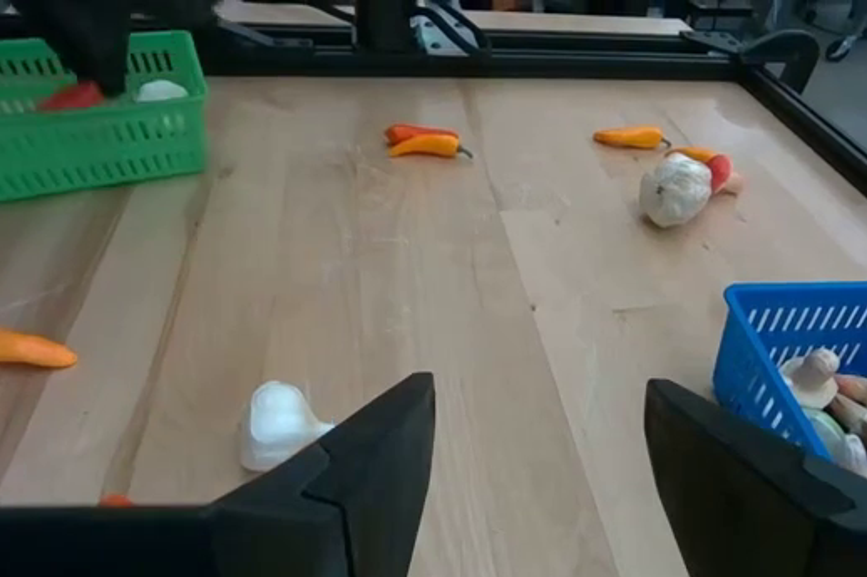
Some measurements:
how wide the garlic bulb seen at 677,186 is? Answer in cm. Number only.

4.7

Let me know the depth of the orange pepper seen at 437,144. Answer in cm. Number only.

40.3

